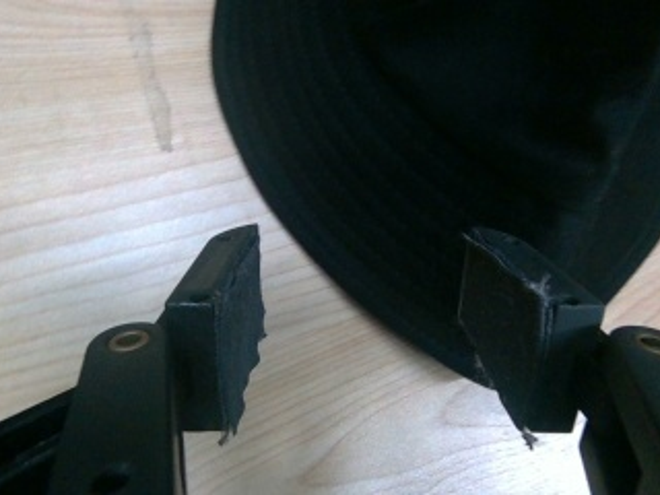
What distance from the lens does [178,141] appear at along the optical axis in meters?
0.197

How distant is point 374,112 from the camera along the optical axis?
0.572 ft

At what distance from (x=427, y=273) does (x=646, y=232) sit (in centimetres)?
11.8

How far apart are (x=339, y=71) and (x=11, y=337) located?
0.163m

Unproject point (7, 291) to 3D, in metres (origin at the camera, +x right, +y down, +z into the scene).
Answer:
(-0.124, 0.017, 0.168)

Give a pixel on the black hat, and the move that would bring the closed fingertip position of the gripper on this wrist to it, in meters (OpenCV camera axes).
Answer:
(460, 145), offset (0.038, -0.043, 0.041)

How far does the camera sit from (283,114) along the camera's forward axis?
193 millimetres

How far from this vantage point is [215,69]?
208mm

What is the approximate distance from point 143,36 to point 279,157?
0.095 m

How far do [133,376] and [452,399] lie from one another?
14.2cm

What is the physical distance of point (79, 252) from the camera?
176 millimetres

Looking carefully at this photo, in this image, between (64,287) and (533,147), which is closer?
(533,147)

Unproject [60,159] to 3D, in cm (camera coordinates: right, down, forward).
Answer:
(-11.5, -3.7, 18.7)

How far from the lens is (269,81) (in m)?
0.198

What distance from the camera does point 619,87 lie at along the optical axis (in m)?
0.112

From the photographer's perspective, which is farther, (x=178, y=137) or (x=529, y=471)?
(x=178, y=137)

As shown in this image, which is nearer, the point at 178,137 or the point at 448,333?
the point at 448,333

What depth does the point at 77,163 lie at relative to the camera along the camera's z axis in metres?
0.188
